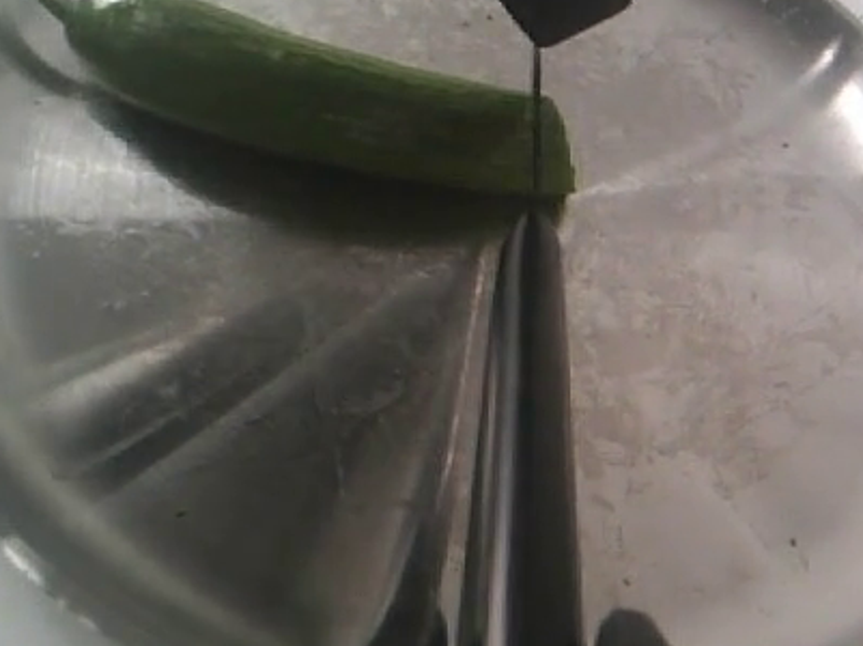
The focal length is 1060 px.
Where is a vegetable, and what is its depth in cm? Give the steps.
Pixel: (300, 91)
Edge pixels: (64, 26), (572, 173)
Size in pixels = √((572 - 64)² + (173 - 26)²) = 529 px
True size ≈ 11.3 cm
Distance from the camera = focal length × true size / size in pixels = 1060 × 11.3 / 529 = 22.6 cm
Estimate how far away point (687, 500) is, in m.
0.22
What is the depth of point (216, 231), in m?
0.23
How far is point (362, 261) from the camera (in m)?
0.23
